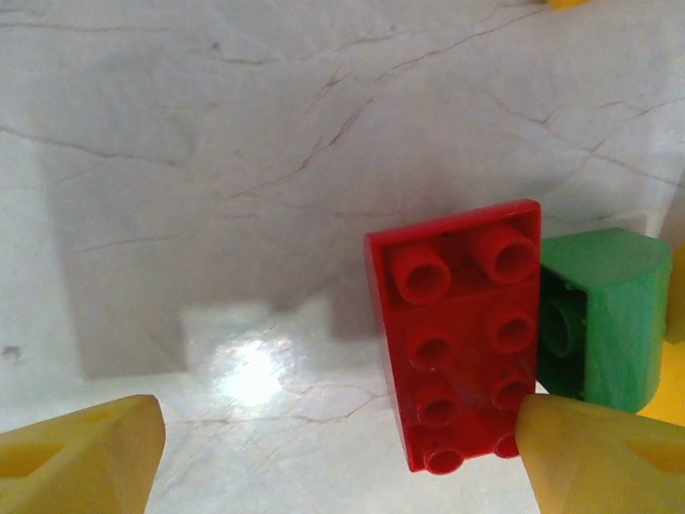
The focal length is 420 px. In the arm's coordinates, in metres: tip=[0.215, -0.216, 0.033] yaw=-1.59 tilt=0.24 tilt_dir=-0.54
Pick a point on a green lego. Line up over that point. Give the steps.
Green lego: at (594, 316)
Going straight down, the gripper lands at: (331, 376)
Error right in the picture ~ 0.049 m
Error up in the picture ~ 0.026 m
Picture right, in the arm's axes = (cos(yaw), sin(yaw)) = (cos(-1.59), sin(-1.59)) = (-0.019, -1.000)
Picture up, in the arm's axes = (-sin(yaw), cos(yaw)) = (1.000, -0.019)
Move = error right * picture right + error up * picture up = 0.049 * (-0.019, -1.000) + 0.026 * (1.000, -0.019) = (0.025, -0.049) m
Goal = tip + move = (0.215, -0.216) + (0.025, -0.049) = (0.240, -0.265) m
Distance to move = sqrt(0.025**2 + (-0.049)**2) = 0.055 m
Lined up before moving (within 0.02 m)? 0.055 >= 0.02, so no
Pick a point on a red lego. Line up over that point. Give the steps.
Red lego: at (460, 332)
Going straight down, the gripper lands at: (331, 376)
Error right in the picture ~ 0.025 m
Error up in the picture ~ 0.020 m
Picture right, in the arm's axes = (cos(yaw), sin(yaw)) = (cos(-1.59), sin(-1.59)) = (-0.019, -1.000)
Picture up, in the arm's axes = (-sin(yaw), cos(yaw)) = (1.000, -0.019)
Move = error right * picture right + error up * picture up = 0.025 * (-0.019, -1.000) + 0.020 * (1.000, -0.019) = (0.020, -0.025) m
Goal = tip + move = (0.215, -0.216) + (0.020, -0.025) = (0.235, -0.241) m
Distance to move = sqrt(0.020**2 + (-0.025)**2) = 0.032 m
Lined up before moving (within 0.02 m)? 0.032 >= 0.02, so no
